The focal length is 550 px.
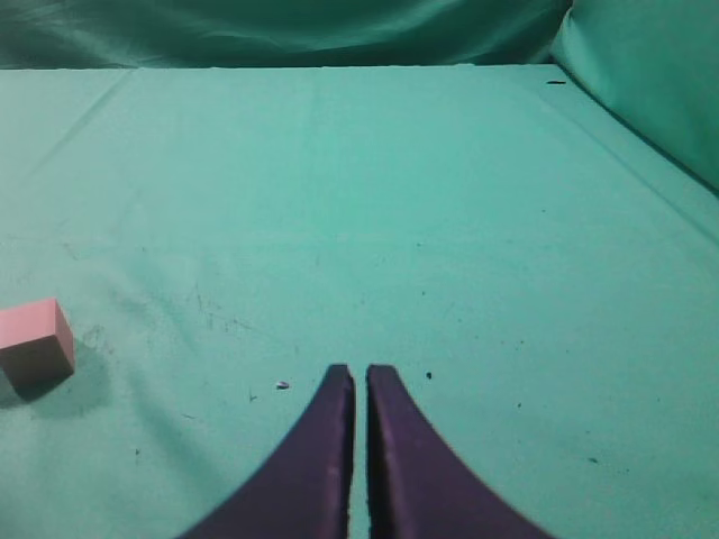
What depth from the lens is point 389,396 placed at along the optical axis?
0.10 meters

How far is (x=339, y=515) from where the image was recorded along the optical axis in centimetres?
6.6

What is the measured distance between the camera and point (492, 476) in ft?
0.79

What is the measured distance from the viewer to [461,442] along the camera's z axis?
25.3 centimetres

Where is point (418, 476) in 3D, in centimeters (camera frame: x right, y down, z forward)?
(0.8, 3.1, 7.5)

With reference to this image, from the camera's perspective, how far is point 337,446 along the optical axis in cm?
8.2

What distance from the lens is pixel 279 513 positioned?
0.07 meters

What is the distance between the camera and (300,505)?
67mm

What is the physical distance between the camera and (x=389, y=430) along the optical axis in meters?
0.09

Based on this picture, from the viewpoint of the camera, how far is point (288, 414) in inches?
10.26

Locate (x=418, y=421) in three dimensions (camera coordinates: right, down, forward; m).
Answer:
(0.009, 0.028, 0.090)

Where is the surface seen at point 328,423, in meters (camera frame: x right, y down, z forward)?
(-0.005, 0.028, 0.088)
